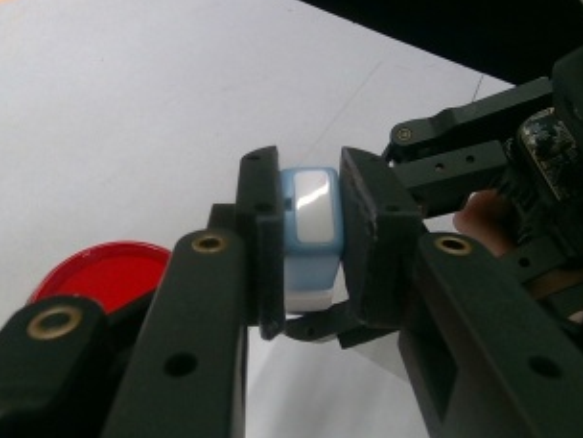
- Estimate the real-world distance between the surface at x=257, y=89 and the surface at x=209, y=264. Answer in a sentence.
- It comes to 29.1cm.
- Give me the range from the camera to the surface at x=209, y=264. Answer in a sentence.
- Its depth is about 7.3cm.
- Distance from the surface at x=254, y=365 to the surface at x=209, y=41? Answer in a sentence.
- The distance is about 30.2cm.
